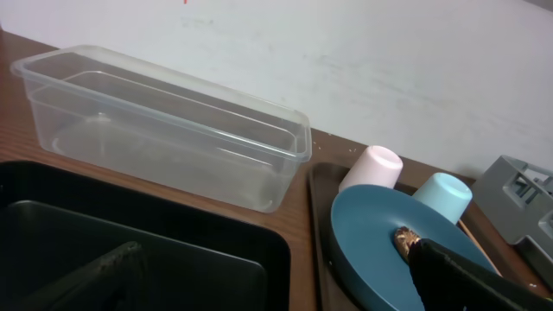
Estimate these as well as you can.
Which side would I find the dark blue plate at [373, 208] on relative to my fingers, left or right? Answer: right
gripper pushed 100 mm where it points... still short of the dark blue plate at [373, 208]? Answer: yes
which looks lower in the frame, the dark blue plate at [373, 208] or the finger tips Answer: the finger tips
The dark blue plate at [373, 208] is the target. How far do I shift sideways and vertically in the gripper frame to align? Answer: 131 mm right, then 163 mm down
